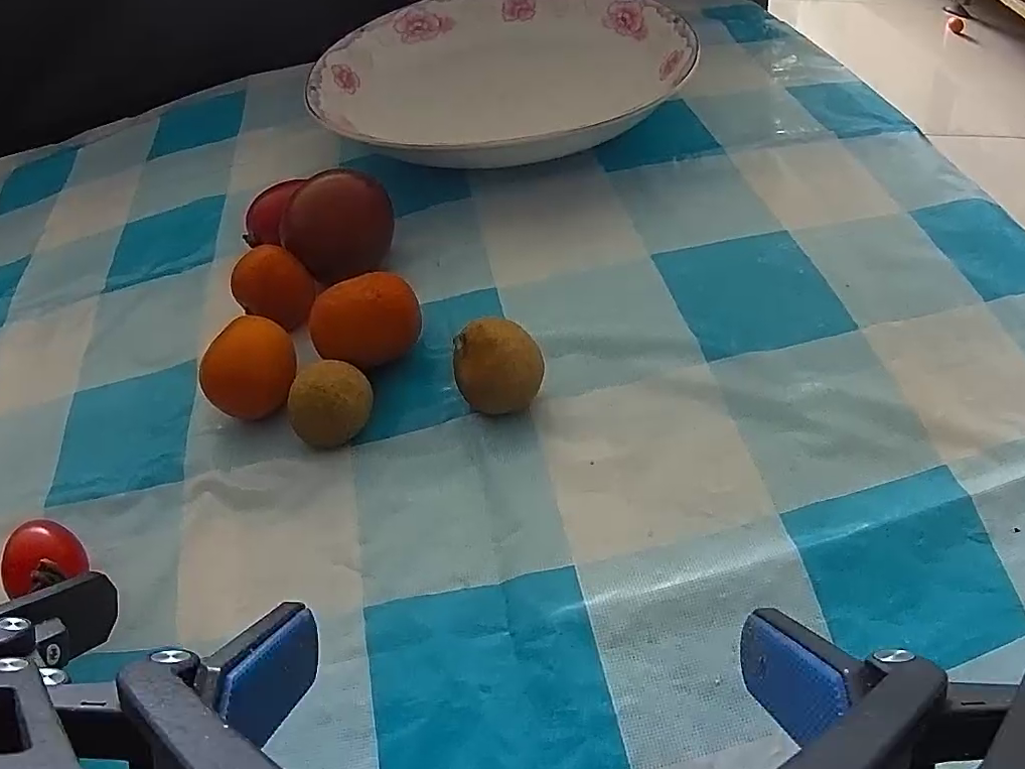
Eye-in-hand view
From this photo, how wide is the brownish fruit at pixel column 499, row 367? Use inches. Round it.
1

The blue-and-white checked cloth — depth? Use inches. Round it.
8

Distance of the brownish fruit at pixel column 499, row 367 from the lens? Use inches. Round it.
8

